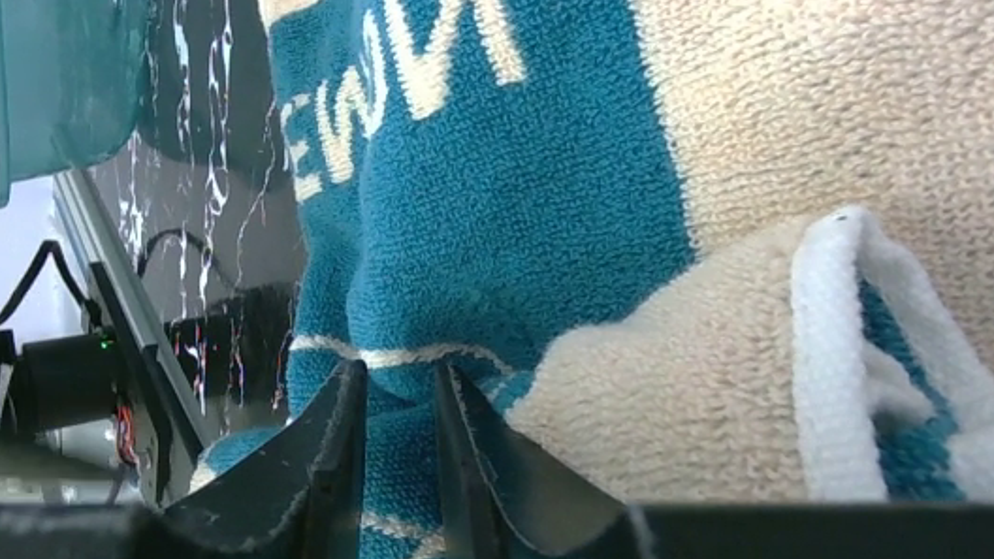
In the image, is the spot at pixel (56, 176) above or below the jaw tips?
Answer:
above
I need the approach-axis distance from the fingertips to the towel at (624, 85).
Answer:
approximately 1.4 centimeters
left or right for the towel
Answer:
right
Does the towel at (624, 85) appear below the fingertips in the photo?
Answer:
no
